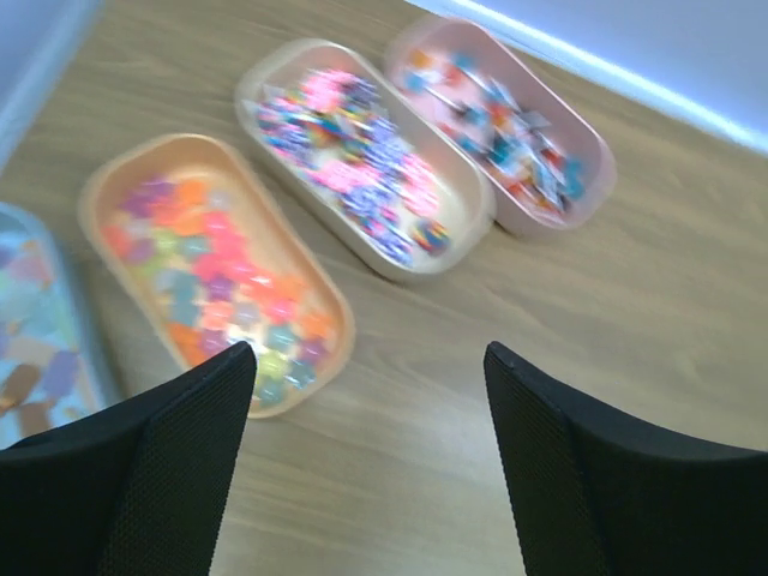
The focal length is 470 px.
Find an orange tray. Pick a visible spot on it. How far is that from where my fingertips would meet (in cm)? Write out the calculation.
Where the fingertips would meet: at (366, 353), depth ~ 14.9 cm
Orange tray: at (180, 219), depth ~ 32.5 cm
Forward = object depth - fingertip depth = 32.5 - 14.9 = 17.6 cm
Right of the fingertips ~ -13.7 cm
Down from the fingertips ~ -7.1 cm
Total distance = sqrt(forward**2 + right**2 + down**2) = sqrt(17.6**2 + (-13.7)**2 + (-7.1)**2) = 23.4 cm
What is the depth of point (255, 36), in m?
0.382
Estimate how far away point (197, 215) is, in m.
0.328
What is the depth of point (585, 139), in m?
0.386
